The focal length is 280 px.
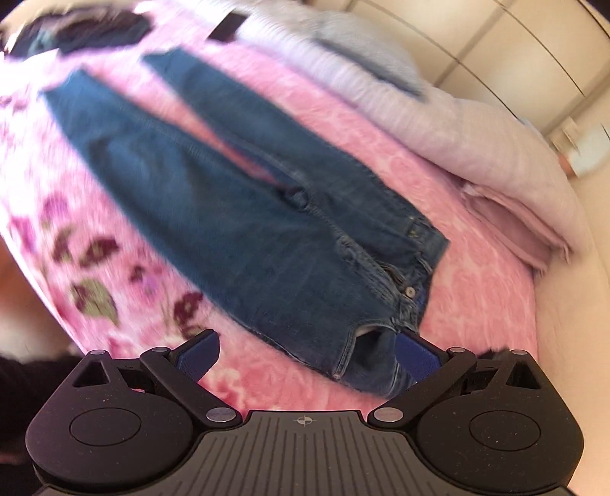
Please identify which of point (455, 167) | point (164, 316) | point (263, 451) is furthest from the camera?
point (455, 167)

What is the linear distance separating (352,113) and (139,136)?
562 millimetres

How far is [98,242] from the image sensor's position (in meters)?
0.304

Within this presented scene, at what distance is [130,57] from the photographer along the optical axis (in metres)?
0.502

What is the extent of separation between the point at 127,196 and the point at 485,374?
0.449 meters

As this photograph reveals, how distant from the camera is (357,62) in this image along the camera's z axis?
685 mm

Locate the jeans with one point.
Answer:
[236, 214]

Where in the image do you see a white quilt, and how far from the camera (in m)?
[477, 153], 0.641 m

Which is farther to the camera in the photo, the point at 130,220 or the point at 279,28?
the point at 279,28

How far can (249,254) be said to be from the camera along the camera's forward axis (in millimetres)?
384

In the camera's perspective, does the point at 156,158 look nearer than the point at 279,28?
Yes

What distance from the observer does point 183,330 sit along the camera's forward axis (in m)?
0.310

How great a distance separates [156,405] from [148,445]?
0.047 feet

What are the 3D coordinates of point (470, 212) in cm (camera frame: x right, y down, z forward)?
(48.5, -16.1, 73.7)

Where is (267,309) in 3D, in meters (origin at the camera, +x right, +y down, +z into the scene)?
(-0.052, 0.055, 0.356)

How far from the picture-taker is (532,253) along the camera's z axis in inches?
28.28

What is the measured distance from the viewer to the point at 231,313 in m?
0.341

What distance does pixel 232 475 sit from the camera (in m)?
0.040

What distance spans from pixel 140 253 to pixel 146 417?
0.332 metres
